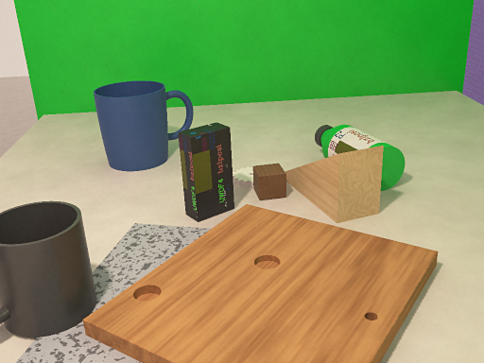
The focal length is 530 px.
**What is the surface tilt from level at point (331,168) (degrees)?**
about 90°

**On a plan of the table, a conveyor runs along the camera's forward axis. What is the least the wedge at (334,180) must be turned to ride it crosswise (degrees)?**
about 69°

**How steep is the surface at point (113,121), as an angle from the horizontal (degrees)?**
about 88°

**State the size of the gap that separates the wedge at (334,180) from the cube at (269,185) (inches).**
about 0.6 inches

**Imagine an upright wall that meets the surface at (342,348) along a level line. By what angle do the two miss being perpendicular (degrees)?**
about 0°

